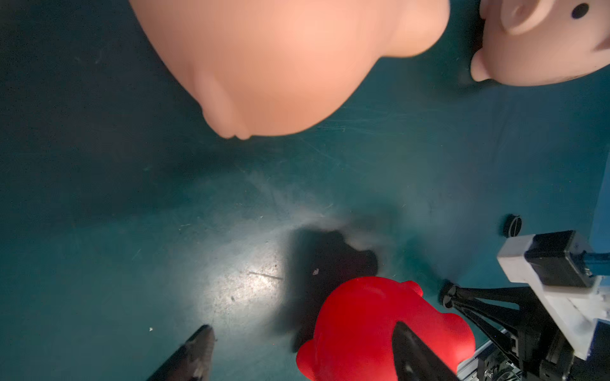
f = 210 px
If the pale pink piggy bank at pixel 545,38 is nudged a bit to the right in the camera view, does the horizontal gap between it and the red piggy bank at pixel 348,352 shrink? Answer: no
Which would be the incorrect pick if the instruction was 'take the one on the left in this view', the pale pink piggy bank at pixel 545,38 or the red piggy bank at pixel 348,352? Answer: the pale pink piggy bank
